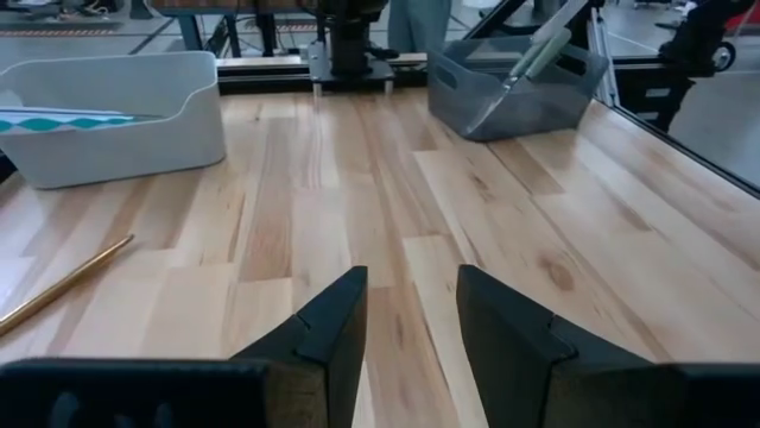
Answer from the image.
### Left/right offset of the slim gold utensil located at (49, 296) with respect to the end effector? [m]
That's 0.237 m to the left.

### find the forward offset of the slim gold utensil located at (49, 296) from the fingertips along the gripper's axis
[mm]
Close to 127 mm.

